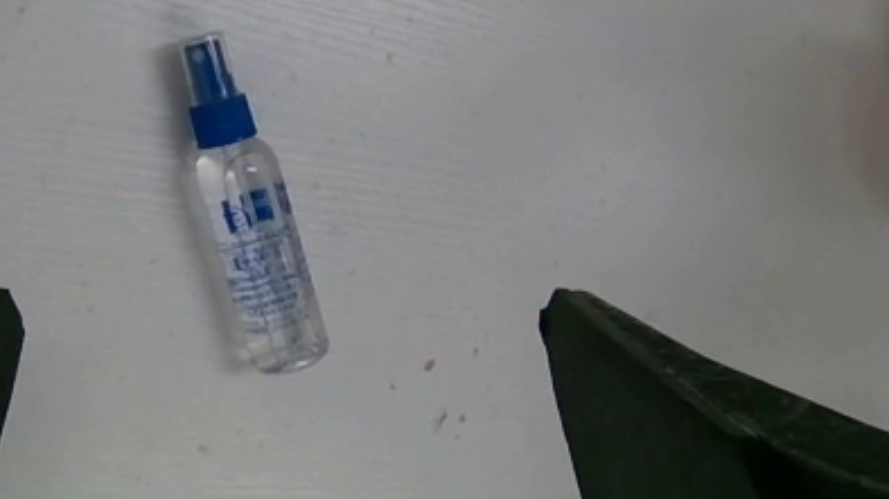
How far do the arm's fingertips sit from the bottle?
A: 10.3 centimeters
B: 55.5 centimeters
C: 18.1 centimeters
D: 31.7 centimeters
C: 18.1 centimeters
